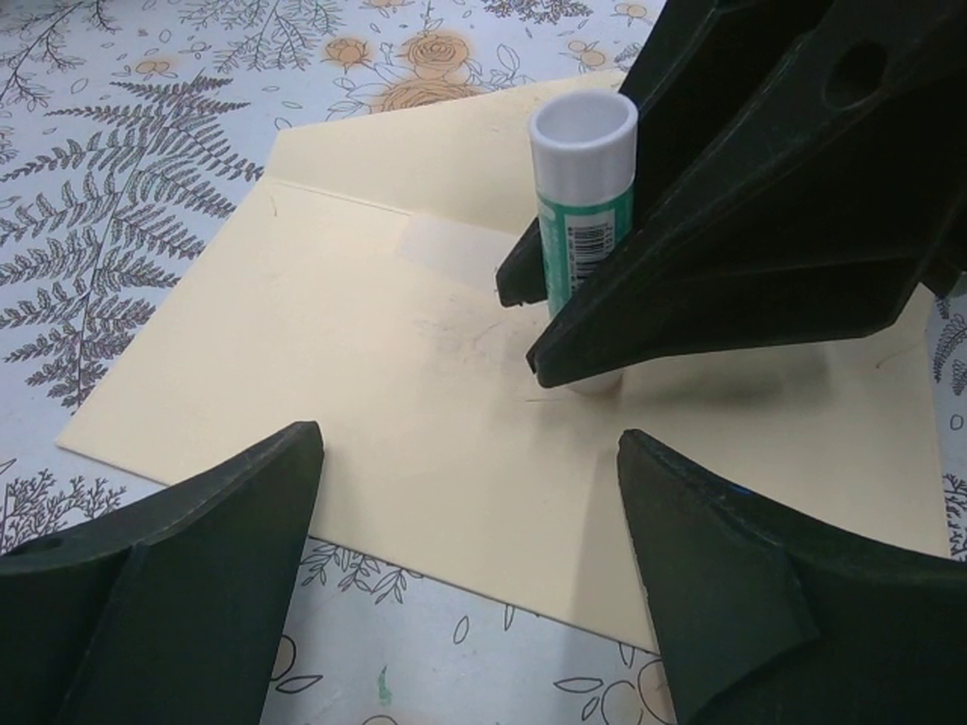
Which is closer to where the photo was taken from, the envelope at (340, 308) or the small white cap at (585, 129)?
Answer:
Depth-wise, of the envelope at (340, 308) and the small white cap at (585, 129), the nearer is the small white cap.
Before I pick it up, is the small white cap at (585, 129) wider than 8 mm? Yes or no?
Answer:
yes
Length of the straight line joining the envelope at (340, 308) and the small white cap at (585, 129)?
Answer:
Straight-line distance, the envelope at (340, 308) to the small white cap at (585, 129): 9.5 cm.
